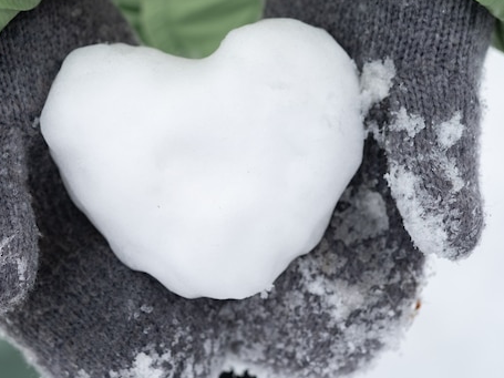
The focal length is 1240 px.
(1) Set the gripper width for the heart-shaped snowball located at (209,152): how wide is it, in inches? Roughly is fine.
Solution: I'd estimate 5 in.
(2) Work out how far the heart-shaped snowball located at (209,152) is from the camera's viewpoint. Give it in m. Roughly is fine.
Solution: It's roughly 0.47 m from the lens.
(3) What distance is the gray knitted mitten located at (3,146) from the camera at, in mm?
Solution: Depth: 468 mm.
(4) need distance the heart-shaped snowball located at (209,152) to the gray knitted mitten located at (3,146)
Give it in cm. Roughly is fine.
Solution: Approximately 8 cm.
